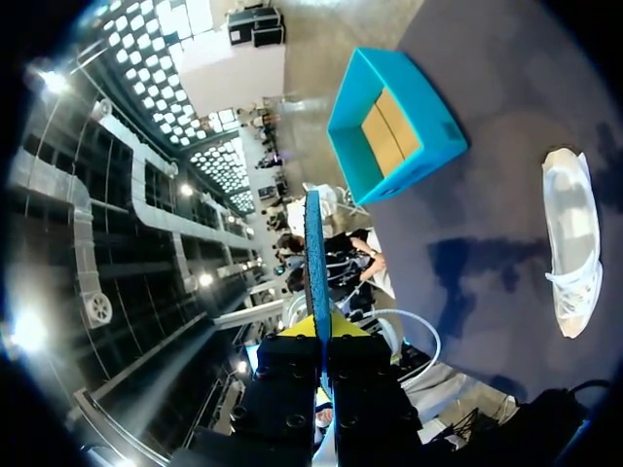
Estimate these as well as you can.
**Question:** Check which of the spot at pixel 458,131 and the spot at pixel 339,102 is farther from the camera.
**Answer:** the spot at pixel 339,102

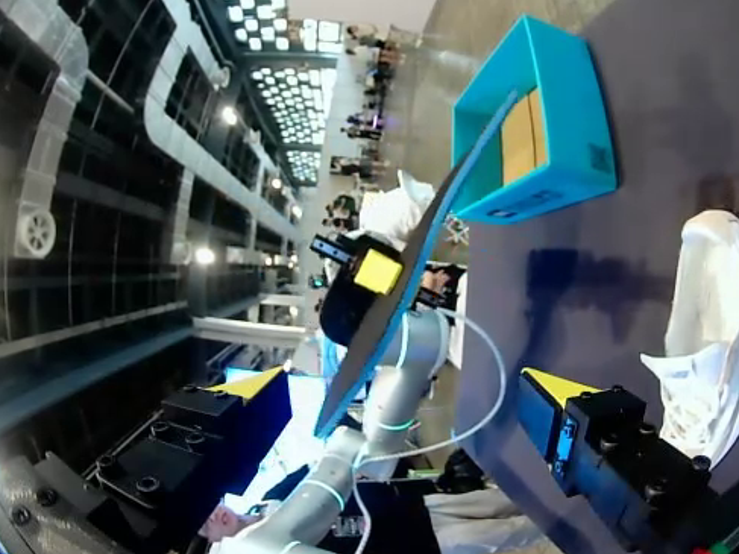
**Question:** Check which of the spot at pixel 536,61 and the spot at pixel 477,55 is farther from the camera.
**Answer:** the spot at pixel 477,55

